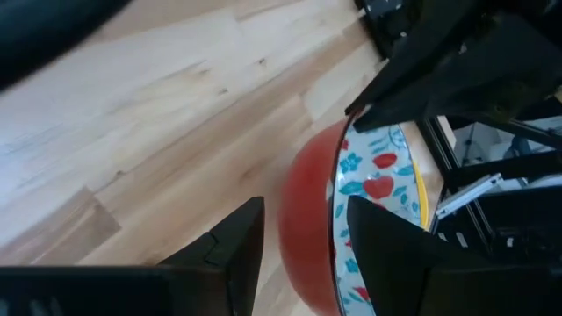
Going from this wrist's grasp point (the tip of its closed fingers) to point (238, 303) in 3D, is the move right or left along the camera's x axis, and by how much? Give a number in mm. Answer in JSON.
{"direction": "left", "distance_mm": 21}

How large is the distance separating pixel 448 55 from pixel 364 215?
0.10 metres

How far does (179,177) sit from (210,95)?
0.303ft

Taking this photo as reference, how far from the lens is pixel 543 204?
238.8 cm

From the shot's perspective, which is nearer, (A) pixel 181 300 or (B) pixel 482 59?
(A) pixel 181 300

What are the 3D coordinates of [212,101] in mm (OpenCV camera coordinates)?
(-72, -61, 289)

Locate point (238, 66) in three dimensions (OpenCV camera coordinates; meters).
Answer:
(-0.051, -0.108, 0.323)

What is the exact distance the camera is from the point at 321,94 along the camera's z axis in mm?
417

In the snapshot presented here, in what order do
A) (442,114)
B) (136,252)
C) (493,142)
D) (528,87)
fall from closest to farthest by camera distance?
1. (528,87)
2. (442,114)
3. (136,252)
4. (493,142)

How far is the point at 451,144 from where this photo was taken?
0.72 metres

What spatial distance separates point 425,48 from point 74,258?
0.808 ft

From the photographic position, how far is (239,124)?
1.004ft

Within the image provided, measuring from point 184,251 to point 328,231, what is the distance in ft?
0.17

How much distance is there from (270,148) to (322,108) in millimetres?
125

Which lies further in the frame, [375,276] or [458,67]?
[458,67]

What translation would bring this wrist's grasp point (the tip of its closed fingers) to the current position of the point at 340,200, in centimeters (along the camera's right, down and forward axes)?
(2.8, 0.7, 8.0)

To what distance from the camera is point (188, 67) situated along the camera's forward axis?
279 millimetres

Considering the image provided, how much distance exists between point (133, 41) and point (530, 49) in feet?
0.90

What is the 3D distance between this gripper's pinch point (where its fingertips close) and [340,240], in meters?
0.09

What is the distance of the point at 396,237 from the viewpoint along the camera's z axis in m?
0.07

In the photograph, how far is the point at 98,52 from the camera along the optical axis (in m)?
0.23

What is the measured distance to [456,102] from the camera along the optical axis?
0.14 metres

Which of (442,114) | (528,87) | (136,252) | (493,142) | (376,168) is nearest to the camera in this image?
(528,87)

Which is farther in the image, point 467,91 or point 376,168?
point 376,168

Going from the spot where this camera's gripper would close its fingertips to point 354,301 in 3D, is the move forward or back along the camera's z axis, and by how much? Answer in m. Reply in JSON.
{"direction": "forward", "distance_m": 0.043}

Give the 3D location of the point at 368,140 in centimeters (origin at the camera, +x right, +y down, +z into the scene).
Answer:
(5.2, -1.2, 17.5)

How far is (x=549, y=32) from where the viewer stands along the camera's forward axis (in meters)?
0.12
